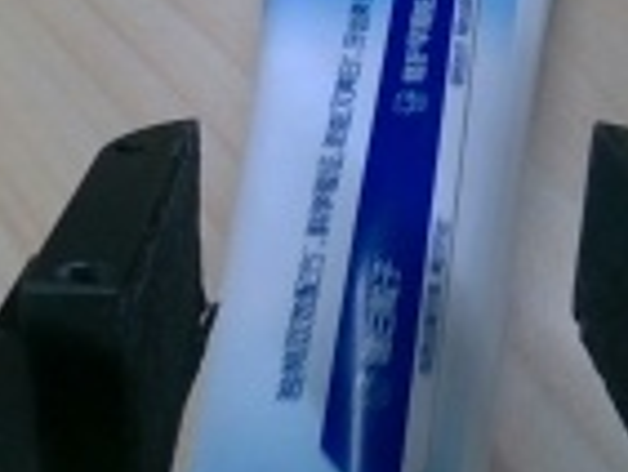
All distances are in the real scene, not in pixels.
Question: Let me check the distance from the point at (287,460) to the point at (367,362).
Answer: 1.7 cm

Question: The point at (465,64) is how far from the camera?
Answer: 15.7 cm

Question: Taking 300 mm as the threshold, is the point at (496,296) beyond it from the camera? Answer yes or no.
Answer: no

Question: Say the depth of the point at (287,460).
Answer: 13.1 cm

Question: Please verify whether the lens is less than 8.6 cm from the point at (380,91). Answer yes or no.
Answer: no

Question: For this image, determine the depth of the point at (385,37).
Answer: 16.1 cm

